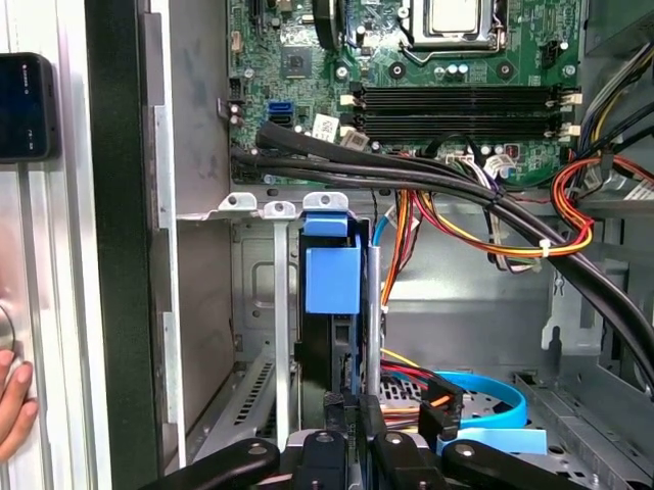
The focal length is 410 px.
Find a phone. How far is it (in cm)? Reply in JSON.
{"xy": [28, 107], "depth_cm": 30.3}
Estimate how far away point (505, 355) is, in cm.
31.7
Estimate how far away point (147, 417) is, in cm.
15.0
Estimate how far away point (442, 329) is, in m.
0.317
